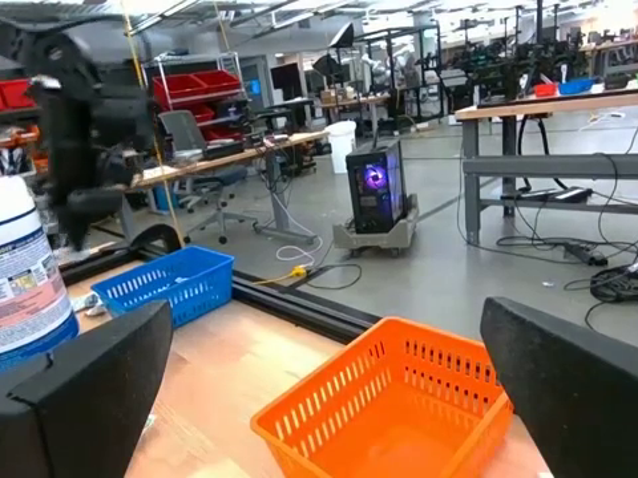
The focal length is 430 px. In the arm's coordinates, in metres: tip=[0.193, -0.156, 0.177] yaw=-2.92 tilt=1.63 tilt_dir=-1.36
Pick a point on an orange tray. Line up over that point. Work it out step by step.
Orange tray: at (398, 412)
Spot straight below the gripper: below the image
Error right in the image ~ 0.047 m
Error up in the image ~ 0.179 m
Image right, in the arm's axes = (cos(yaw), sin(yaw)) = (cos(-2.92), sin(-2.92)) = (-0.976, -0.220)
Image up, in the arm's axes = (-sin(yaw), cos(yaw)) = (0.220, -0.976)
Move = error right * image right + error up * image up = 0.047 * (-0.976, -0.220) + 0.179 * (0.220, -0.976) = (-0.006, -0.185) m
New position = tip + move = (0.193, -0.156) + (-0.006, -0.185) = (0.187, -0.341) m
Distance to move = sqrt((-0.006)**2 + (-0.185)**2) = 0.185 m
Lined up already (within 0.02 m)? 0.185 >= 0.02, so no
